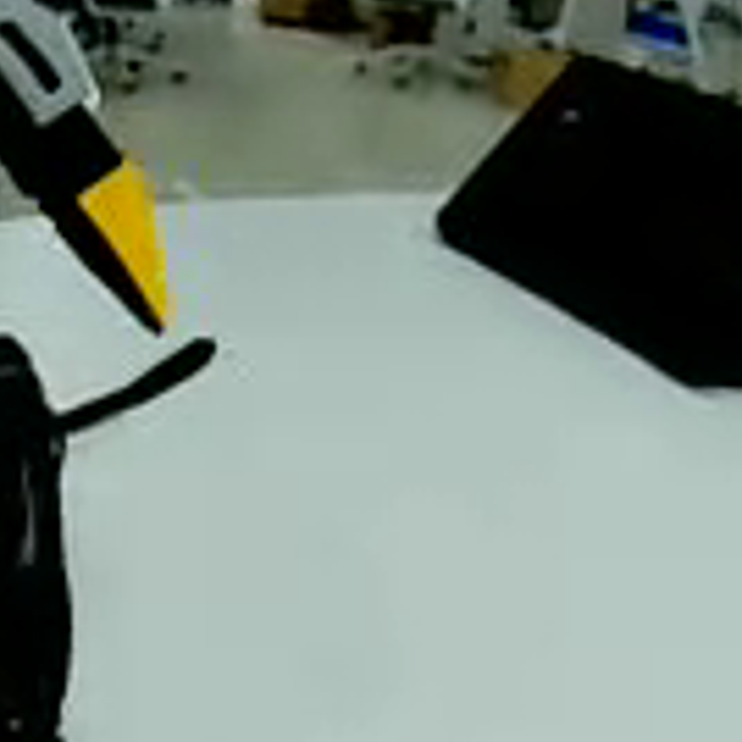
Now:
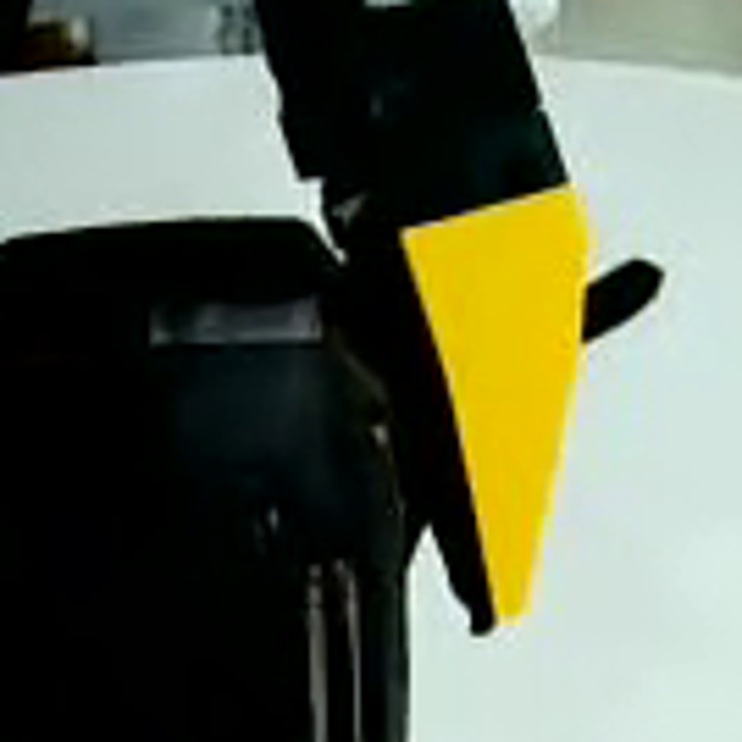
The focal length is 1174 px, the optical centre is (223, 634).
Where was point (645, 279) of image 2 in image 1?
[205, 350]
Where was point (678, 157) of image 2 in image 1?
[253, 260]
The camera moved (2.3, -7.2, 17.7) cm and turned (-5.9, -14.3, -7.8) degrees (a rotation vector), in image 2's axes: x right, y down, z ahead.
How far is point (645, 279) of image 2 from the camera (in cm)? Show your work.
Match in image 1: (205, 350)
Lens distortion: too large to triangulate
Depth by eye ≈ 29.2 cm
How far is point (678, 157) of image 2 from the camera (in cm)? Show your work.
Match in image 1: (253, 260)
Lens distortion: too large to triangulate
Depth by eye ≈ 37.2 cm
